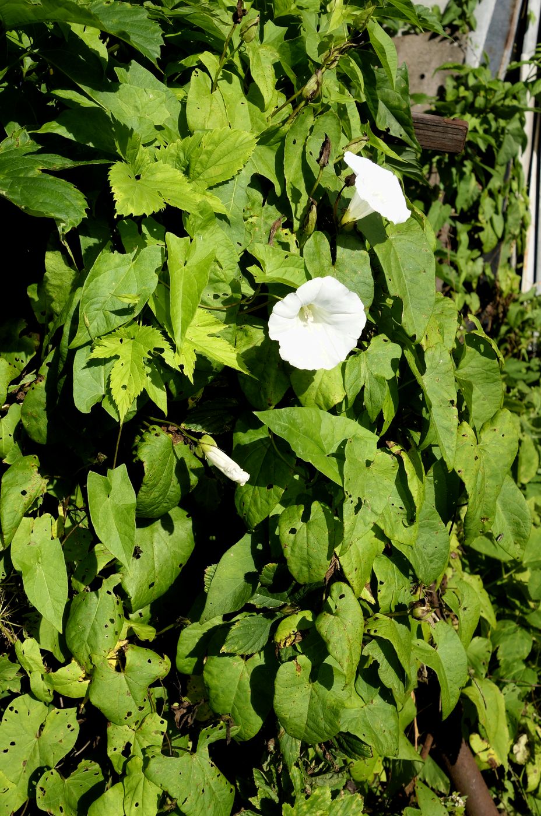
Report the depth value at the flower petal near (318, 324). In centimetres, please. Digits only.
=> 56
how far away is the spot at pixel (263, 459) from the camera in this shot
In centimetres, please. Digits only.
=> 58
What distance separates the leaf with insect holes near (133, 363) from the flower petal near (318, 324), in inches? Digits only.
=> 5
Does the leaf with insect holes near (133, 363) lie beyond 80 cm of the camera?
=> No.
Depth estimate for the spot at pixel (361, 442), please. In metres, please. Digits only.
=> 0.57
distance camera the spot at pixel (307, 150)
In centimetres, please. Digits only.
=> 60
